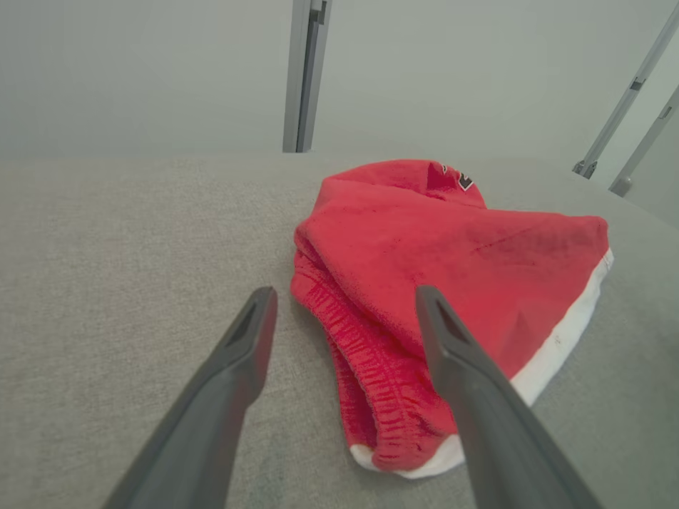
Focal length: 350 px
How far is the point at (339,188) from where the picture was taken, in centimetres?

22.4 centimetres

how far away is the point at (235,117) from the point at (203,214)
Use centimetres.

44.0 centimetres

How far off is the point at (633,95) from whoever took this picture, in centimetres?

96.8 centimetres

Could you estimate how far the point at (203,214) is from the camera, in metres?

0.276 metres

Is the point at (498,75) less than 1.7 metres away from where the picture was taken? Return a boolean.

True

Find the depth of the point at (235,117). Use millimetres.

649 millimetres

